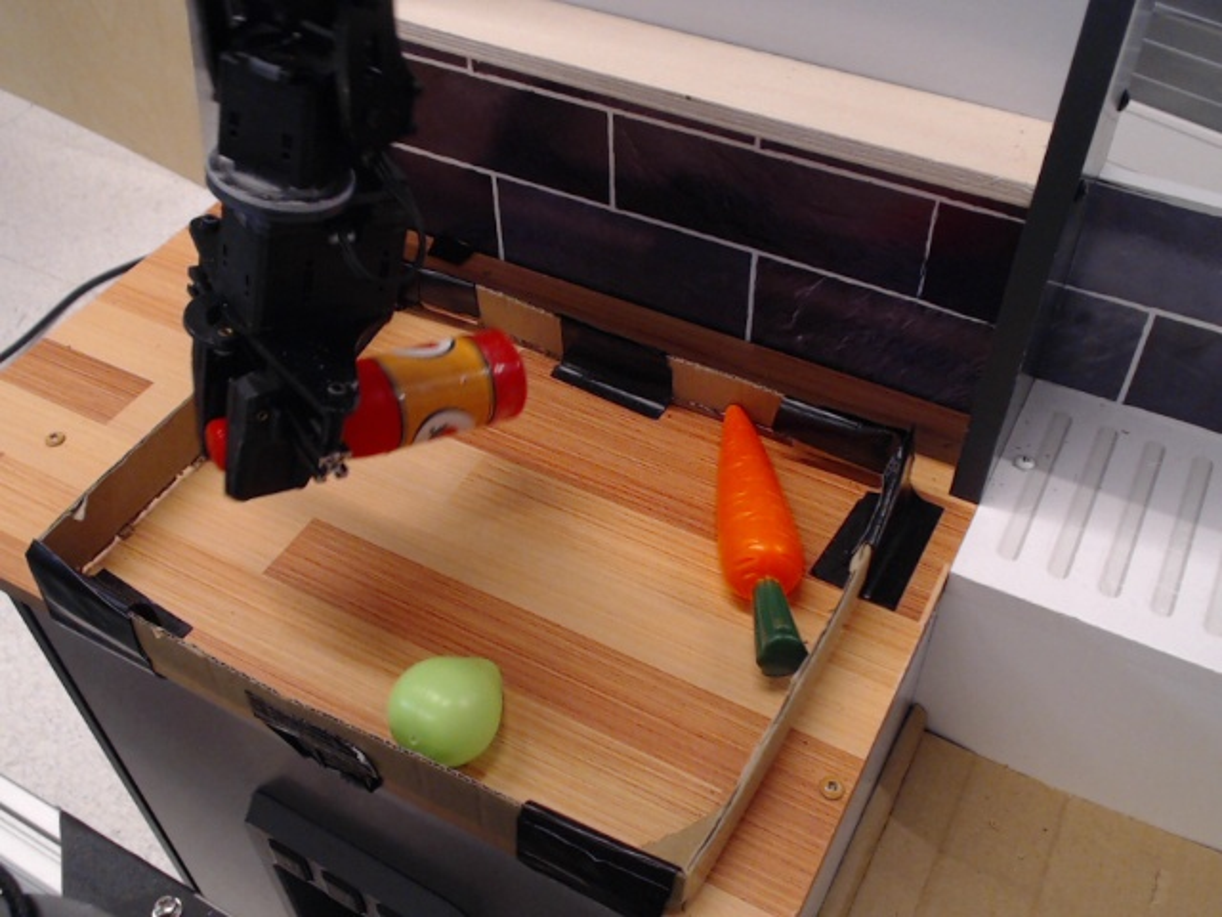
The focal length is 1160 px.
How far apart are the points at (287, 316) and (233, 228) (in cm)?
2.8
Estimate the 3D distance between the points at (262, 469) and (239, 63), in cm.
12.2
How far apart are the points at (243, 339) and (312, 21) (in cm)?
12.0
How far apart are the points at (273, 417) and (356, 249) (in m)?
0.056
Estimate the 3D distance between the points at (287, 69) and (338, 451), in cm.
10.5
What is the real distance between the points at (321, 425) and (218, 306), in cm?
6.5
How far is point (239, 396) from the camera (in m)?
0.346
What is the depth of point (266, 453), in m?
0.352
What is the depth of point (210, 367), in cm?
36.7
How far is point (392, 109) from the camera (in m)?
0.318
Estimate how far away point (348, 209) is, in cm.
32.5
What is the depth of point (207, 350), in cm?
36.2
